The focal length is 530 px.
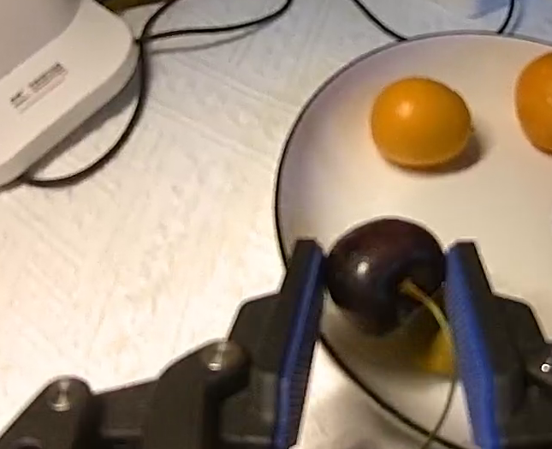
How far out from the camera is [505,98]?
201mm

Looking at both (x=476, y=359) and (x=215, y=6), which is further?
(x=215, y=6)

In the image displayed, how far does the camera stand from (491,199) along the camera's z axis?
18.1cm

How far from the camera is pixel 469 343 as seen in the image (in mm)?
88

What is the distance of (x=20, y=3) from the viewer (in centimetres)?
19.2

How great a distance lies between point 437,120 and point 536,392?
11.6 centimetres

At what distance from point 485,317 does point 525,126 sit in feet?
0.418

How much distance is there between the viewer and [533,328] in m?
0.087

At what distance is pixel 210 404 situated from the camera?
0.256 ft

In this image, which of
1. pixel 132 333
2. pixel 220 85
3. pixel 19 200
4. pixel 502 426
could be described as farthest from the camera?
pixel 220 85

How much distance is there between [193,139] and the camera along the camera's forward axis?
0.685 ft

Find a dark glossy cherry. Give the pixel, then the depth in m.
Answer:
(382, 273), 0.114 m

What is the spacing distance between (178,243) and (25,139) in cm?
7.5

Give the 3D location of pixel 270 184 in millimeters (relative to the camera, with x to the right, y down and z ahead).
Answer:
(-2, -15, 196)

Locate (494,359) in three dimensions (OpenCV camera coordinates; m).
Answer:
(0.034, 0.023, 0.078)

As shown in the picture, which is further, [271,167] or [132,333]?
[271,167]

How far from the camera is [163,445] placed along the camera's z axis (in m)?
0.068

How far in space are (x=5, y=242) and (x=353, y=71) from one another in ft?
0.482
